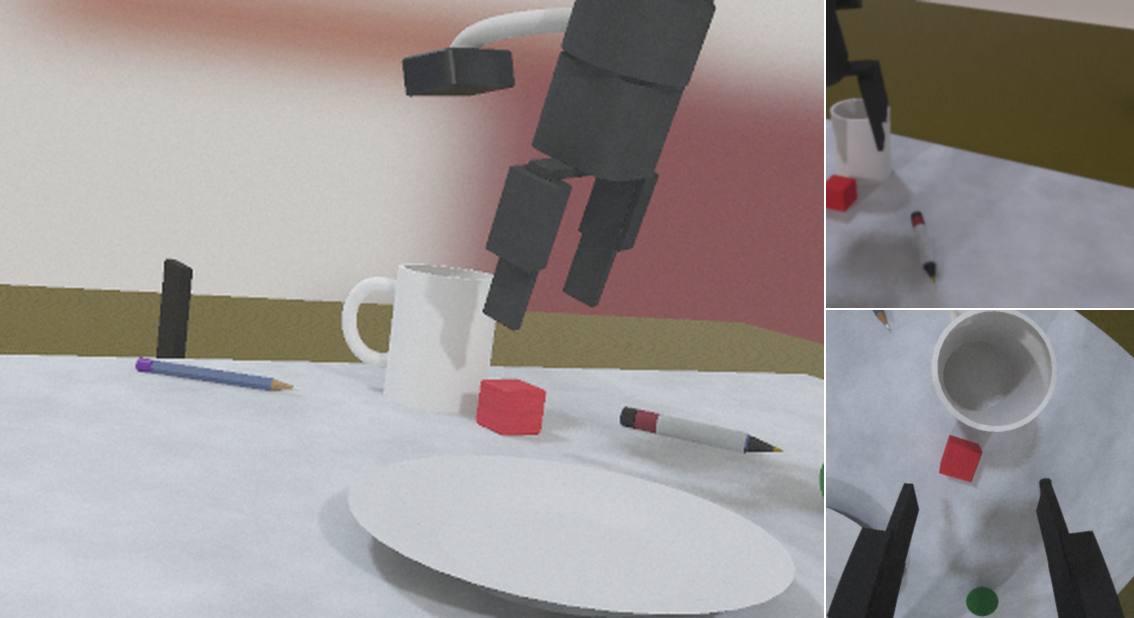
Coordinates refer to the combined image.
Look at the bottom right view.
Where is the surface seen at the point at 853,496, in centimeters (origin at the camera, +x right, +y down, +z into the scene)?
(-13.6, 3.9, 20.8)

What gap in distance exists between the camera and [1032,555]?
0.872 ft

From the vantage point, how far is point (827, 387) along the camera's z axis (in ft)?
0.547

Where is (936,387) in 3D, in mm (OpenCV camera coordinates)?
(-22, -38, 103)

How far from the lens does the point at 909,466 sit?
0.204m

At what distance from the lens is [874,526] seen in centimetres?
22.3

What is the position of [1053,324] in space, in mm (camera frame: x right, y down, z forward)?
(73, -134, 174)

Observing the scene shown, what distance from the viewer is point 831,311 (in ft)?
0.460

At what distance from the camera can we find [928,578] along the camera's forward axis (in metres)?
0.259

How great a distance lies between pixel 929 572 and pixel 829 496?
15.3 cm

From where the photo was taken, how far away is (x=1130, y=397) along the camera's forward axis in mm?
211

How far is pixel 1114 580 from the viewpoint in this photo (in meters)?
0.336

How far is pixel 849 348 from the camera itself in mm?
158
